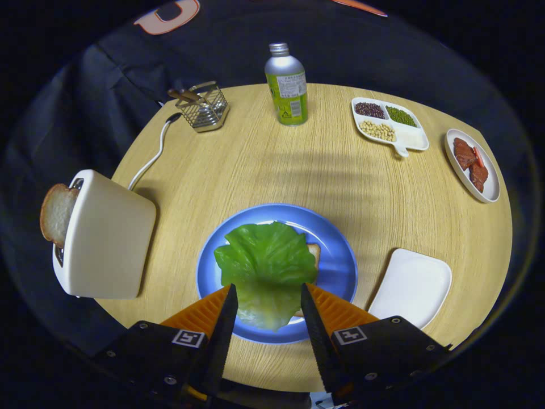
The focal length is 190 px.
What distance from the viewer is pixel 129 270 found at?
22.4 centimetres

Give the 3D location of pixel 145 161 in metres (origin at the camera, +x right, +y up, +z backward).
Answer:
(-0.331, 0.133, -0.393)

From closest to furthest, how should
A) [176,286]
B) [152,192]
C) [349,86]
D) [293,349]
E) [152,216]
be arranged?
[293,349]
[176,286]
[152,216]
[152,192]
[349,86]

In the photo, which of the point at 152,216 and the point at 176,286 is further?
the point at 152,216

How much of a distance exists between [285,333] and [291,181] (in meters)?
0.25

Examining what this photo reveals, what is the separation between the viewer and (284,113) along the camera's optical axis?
0.31m

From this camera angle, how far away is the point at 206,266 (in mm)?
232

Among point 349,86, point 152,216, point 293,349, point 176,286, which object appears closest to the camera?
point 293,349

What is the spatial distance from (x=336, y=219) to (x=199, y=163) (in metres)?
0.28

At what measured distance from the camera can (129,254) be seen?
0.23 meters

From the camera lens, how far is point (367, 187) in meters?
0.26

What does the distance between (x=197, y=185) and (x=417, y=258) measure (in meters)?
0.39

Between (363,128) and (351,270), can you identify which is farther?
(363,128)

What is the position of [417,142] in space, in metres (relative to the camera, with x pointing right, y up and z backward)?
(0.282, 0.142, -0.260)

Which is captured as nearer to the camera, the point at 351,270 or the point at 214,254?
the point at 351,270

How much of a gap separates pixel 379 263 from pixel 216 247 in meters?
0.23

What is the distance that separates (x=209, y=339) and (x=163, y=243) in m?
0.27

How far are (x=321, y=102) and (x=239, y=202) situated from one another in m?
0.33

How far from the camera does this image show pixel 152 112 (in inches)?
27.60

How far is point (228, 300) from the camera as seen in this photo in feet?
0.37

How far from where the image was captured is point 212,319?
0.08 meters

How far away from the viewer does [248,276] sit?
8.24 inches

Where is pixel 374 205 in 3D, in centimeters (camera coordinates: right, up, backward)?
(15.2, -0.1, -24.8)
